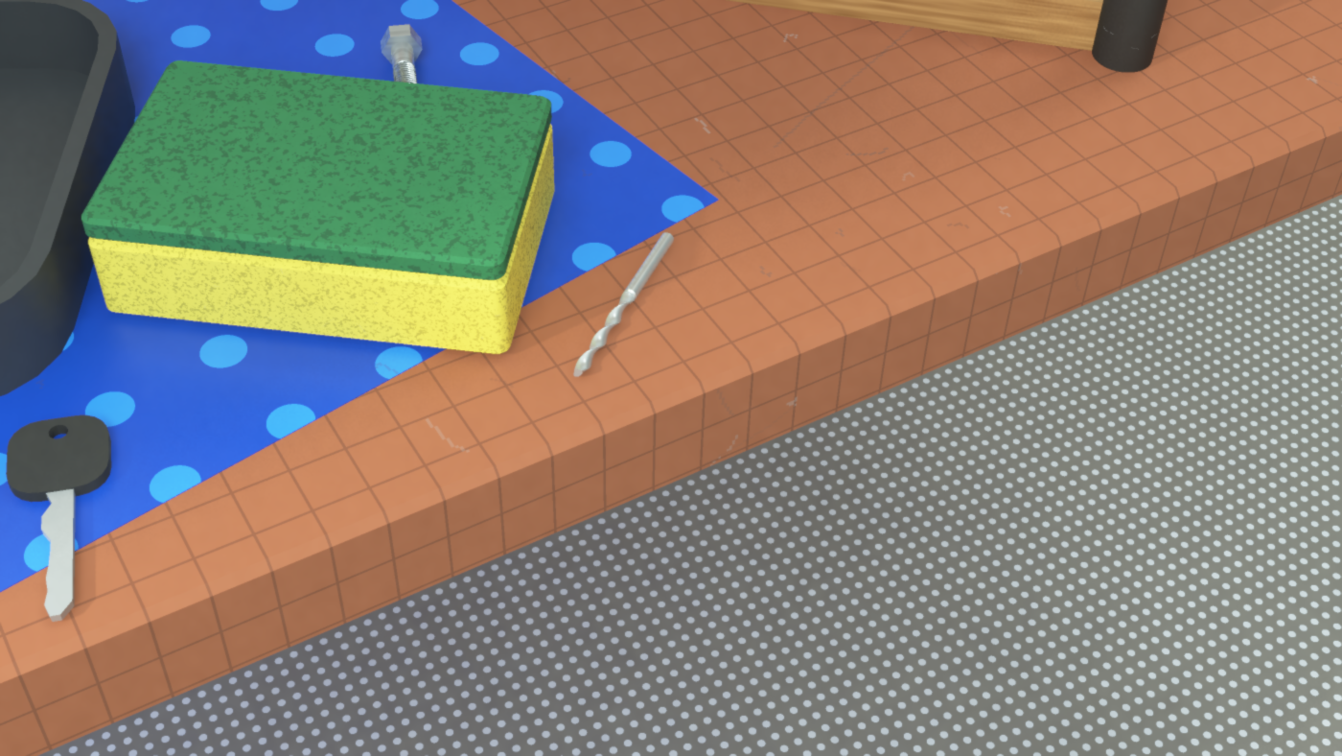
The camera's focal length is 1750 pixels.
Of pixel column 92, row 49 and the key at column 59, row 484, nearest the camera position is the key at column 59, row 484.
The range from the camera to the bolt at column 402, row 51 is 46.2 cm.
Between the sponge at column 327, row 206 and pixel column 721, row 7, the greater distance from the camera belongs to pixel column 721, row 7.
